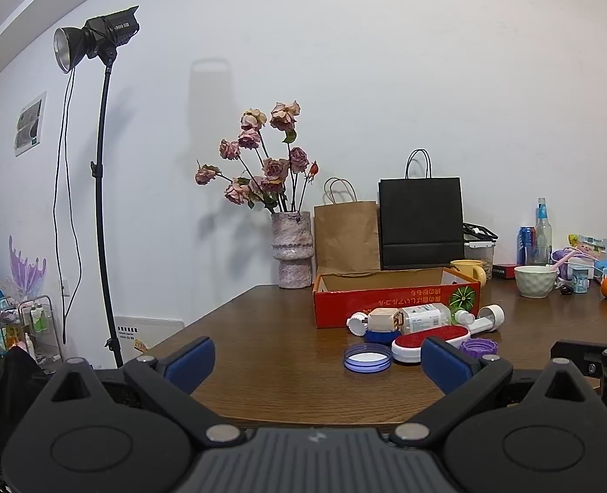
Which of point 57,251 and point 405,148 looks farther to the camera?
point 57,251

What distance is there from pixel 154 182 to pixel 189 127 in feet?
0.856

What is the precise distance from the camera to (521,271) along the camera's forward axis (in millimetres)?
638

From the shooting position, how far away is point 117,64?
1.216 meters

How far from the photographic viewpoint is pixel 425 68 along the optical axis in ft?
3.167

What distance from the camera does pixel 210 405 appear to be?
0.327 meters

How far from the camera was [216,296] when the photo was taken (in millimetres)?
1180

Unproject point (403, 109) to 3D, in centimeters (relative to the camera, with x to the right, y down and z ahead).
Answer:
(33.5, -47.2, 99.5)

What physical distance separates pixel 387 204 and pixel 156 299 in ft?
3.216

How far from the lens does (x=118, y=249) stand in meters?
1.265

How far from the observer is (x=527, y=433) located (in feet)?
0.152

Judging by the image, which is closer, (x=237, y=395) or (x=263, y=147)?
(x=237, y=395)

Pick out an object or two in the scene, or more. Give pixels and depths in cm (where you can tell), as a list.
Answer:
- red cardboard box (396, 301)
- clear bottle (422, 317)
- blue lid (368, 358): 40.1 cm
- brown bag (346, 234): 99.9 cm
- brown table (268, 360): 45.6 cm
- purple lid (478, 347): 37.1 cm

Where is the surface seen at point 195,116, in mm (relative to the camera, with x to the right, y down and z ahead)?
(-425, -510, 1146)

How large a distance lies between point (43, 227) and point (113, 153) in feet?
2.285

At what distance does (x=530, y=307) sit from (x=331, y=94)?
0.908 m

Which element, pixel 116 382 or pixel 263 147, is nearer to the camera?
pixel 116 382

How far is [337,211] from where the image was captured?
3.334 feet
